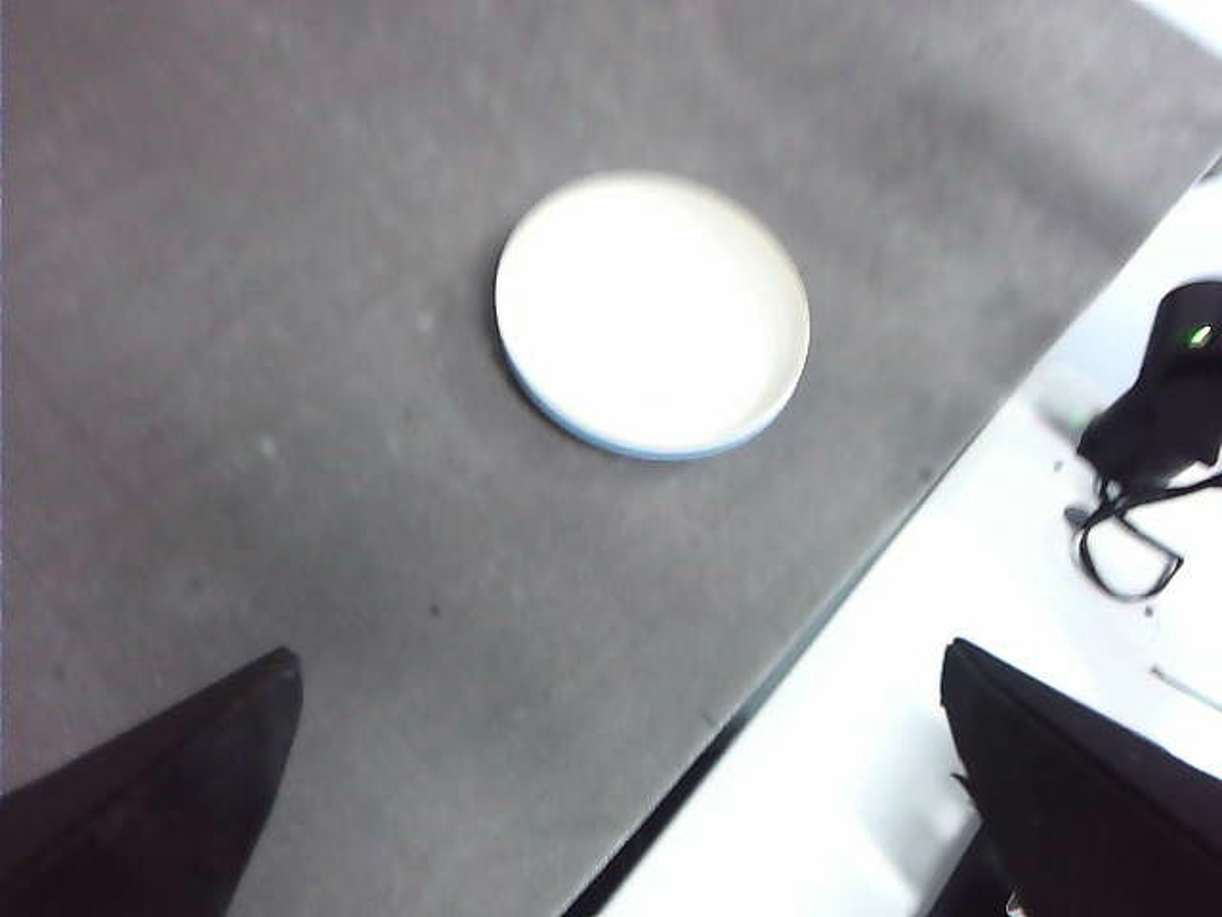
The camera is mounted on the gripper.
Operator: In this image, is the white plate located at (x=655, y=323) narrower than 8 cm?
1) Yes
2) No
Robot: 2) No
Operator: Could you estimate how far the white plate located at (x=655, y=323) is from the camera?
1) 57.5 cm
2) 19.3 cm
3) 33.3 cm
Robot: 1) 57.5 cm
